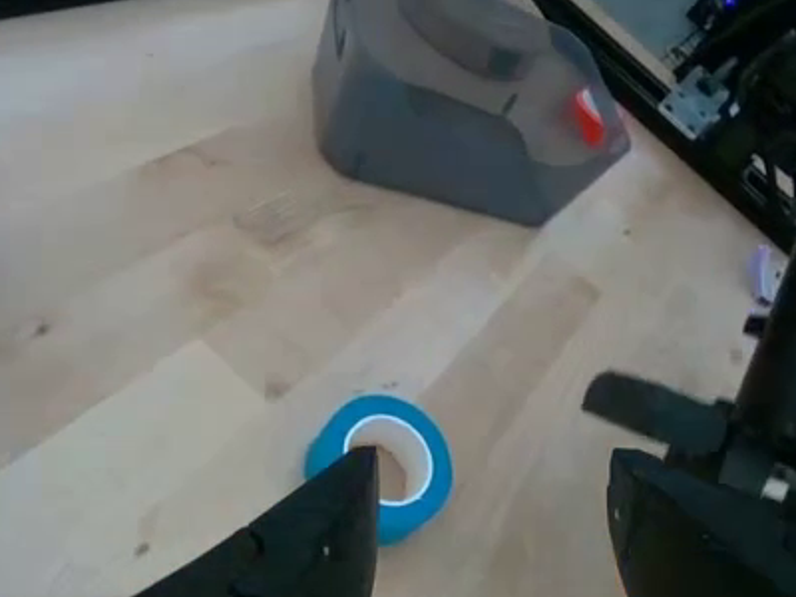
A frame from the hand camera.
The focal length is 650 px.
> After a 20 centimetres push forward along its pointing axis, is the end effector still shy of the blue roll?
No
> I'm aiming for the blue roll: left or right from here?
Left
